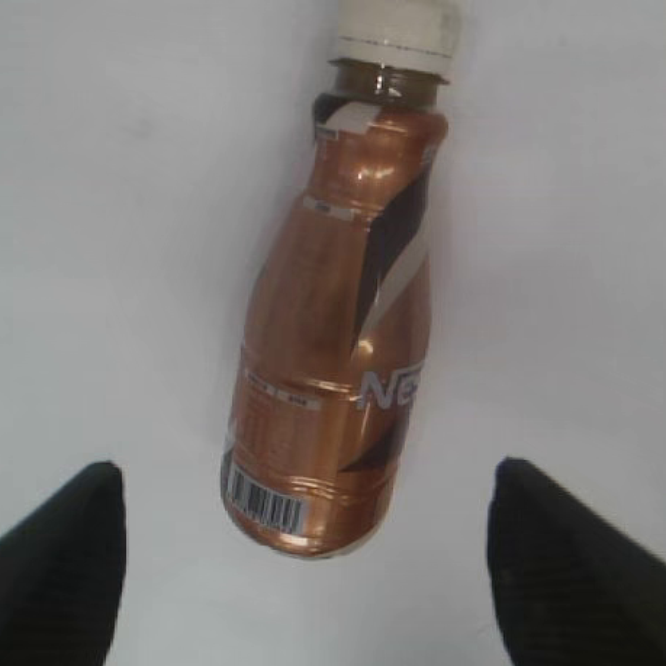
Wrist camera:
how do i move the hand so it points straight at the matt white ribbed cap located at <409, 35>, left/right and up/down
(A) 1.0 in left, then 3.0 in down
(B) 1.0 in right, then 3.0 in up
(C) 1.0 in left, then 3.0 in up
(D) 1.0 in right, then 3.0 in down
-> (B) 1.0 in right, then 3.0 in up
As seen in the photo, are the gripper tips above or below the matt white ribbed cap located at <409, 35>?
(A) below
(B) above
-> (A) below
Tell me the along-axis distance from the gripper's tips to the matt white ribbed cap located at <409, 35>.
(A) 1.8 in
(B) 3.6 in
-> (B) 3.6 in
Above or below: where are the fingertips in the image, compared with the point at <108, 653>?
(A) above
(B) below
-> (A) above
